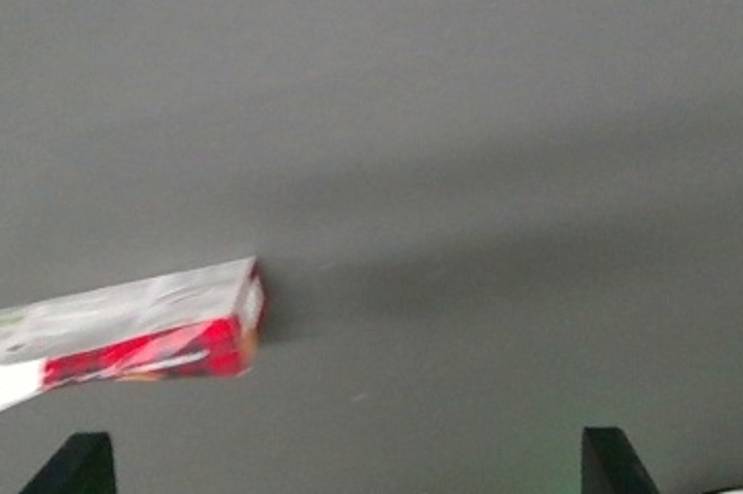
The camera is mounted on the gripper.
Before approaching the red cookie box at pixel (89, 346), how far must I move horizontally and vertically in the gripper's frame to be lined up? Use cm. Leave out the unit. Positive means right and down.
[-17.8, 10.3]
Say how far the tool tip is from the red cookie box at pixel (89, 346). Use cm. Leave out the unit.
37.7
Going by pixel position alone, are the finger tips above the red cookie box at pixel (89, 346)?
no
